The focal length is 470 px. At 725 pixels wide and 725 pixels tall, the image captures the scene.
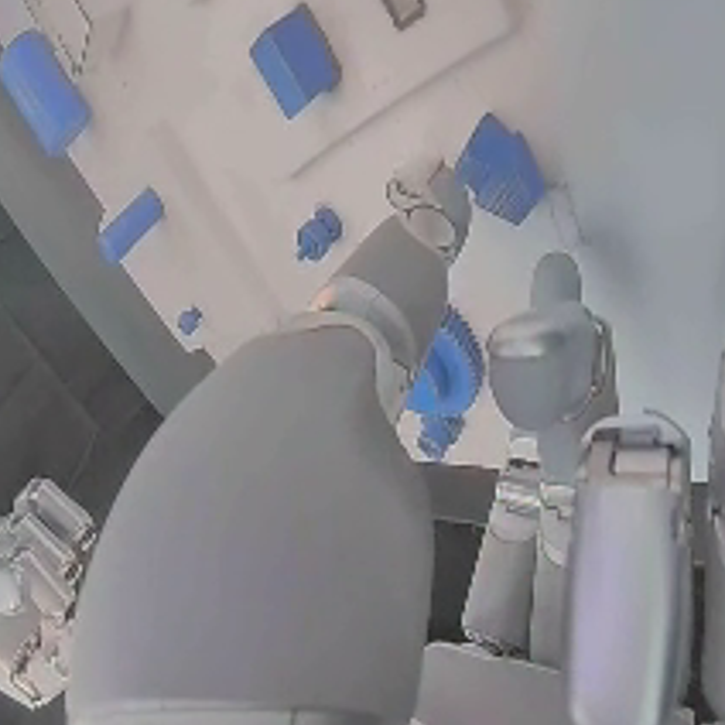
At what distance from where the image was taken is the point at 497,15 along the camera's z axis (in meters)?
0.101

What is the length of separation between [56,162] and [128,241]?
0.684ft

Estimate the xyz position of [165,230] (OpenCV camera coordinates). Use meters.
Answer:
(-0.119, -0.063, 0.265)

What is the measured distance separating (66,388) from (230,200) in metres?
0.990

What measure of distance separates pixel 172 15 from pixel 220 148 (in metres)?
0.055

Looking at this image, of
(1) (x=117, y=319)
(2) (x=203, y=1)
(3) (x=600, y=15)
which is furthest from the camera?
(1) (x=117, y=319)

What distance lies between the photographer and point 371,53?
0.425 ft

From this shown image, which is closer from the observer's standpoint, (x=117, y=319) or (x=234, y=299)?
(x=234, y=299)

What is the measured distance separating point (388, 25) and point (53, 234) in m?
0.518

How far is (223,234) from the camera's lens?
0.245m

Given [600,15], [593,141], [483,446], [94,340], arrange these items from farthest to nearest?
1. [94,340]
2. [483,446]
3. [593,141]
4. [600,15]

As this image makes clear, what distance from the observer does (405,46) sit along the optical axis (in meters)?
0.121

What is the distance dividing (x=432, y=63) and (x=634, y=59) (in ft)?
0.180

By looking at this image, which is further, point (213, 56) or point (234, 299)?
point (234, 299)

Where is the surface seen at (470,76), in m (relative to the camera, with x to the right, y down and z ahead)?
(0.029, -0.067, 0.123)

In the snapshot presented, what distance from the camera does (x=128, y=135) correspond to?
252 mm

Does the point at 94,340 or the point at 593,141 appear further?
the point at 94,340

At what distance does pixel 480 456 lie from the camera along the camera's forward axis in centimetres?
24.8

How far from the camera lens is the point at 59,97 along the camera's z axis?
0.794 feet

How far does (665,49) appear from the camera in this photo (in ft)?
0.283

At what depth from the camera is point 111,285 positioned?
45.8 centimetres

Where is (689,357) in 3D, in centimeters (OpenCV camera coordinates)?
(10.9, -0.2, 12.9)

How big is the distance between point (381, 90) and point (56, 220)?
0.463 metres
